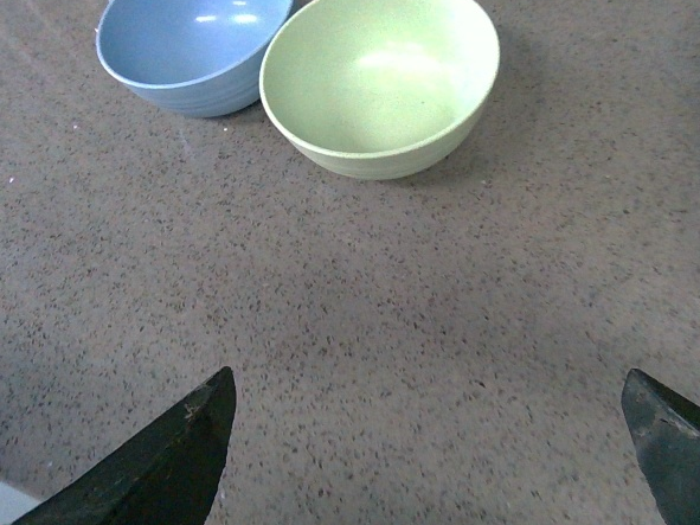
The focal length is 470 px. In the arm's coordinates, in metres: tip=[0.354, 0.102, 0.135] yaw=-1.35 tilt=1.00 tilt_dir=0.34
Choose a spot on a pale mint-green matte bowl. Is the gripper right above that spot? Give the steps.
Pale mint-green matte bowl: pixel (377, 76)
Spot straight below the gripper: (446, 455)
Error right in the picture ≈ -0.033 m
Error up in the picture ≈ 0.239 m
Picture right, in the arm's axes = (cos(yaw), sin(yaw)) = (cos(-1.35), sin(-1.35)) = (0.219, -0.976)
Picture up, in the arm's axes = (-sin(yaw), cos(yaw)) = (0.976, 0.219)
Move = error right × picture right + error up × picture up = -0.033 × (0.219, -0.976) + 0.239 × (0.976, 0.219) = (0.226, 0.085) m
Goal = tip + move = (0.354, 0.102) + (0.226, 0.085) = (0.580, 0.187) m
Length of the move = √(0.226² + 0.085²) = 0.241 m
Lined up (within 0.02 m)? 0.241 ≥ 0.02, so no
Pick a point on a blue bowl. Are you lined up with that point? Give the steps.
Blue bowl: pixel (185, 46)
Spot straight below the gripper: (446, 455)
Error right in the picture ≈ -0.179 m
Error up in the picture ≈ 0.286 m
Picture right, in the arm's axes = (cos(yaw), sin(yaw)) = (cos(-1.35), sin(-1.35)) = (0.219, -0.976)
Picture up, in the arm's axes = (-sin(yaw), cos(yaw)) = (0.976, 0.219)
Move = error right × picture right + error up × picture up = -0.179 × (0.219, -0.976) + 0.286 × (0.976, 0.219) = (0.240, 0.237) m
Goal = tip + move = (0.354, 0.102) + (0.240, 0.237) = (0.594, 0.339) m
Length of the move = √(0.240² + 0.237²) = 0.337 m
Lined up (within 0.02 m)? 0.337 ≥ 0.02, so no
